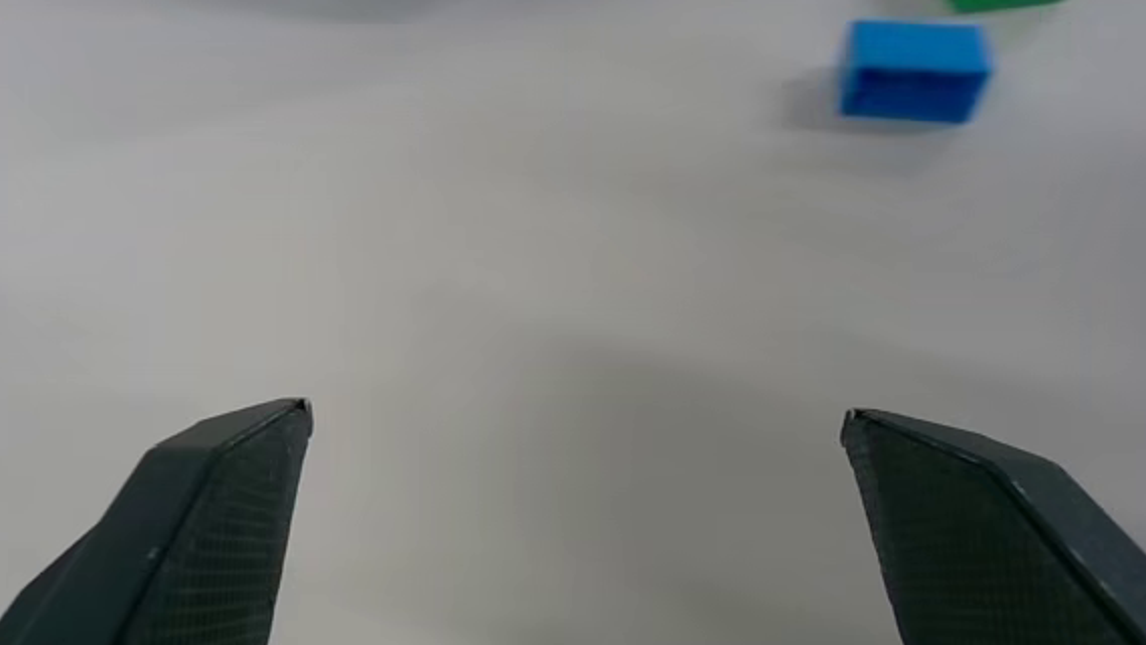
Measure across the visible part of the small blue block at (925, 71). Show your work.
True size ≈ 3.4 cm
Edge pixels: (842, 68), (989, 75)
Size in pixels = √((989 - 842)² + (75 - 68)²) = 147 px
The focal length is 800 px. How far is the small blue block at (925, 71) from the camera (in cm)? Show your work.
Depth = focal length · true size / size in pixels = 800 · 3.4 / 147 = 18.5 cm
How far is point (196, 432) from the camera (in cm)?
8.2
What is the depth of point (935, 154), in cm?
18.2
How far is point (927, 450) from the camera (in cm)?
8.2
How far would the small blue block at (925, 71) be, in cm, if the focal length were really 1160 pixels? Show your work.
Depth = focal length · true size / size in pixels = 1160 · 3.4 / 147 = 26.8 cm
